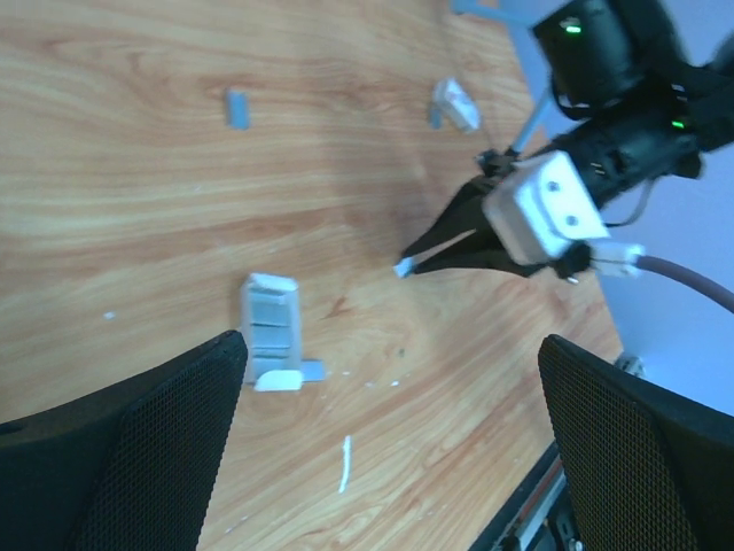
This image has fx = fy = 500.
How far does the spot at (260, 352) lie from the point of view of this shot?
0.275 meters
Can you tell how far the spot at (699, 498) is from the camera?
0.068 meters
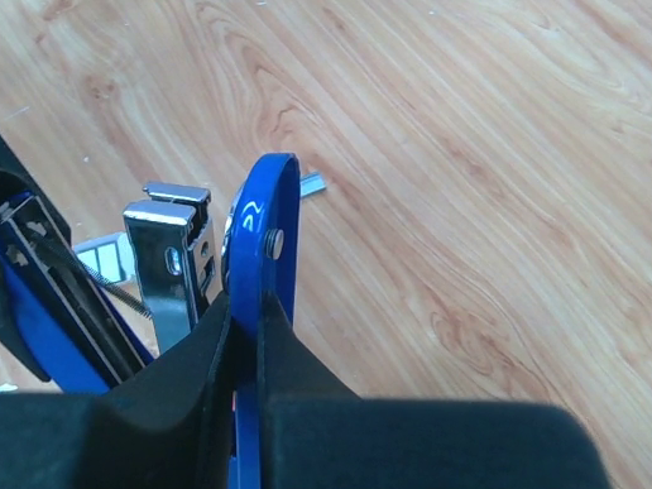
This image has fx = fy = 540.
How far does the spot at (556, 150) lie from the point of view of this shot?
0.367 meters
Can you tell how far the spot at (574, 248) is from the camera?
0.348 meters
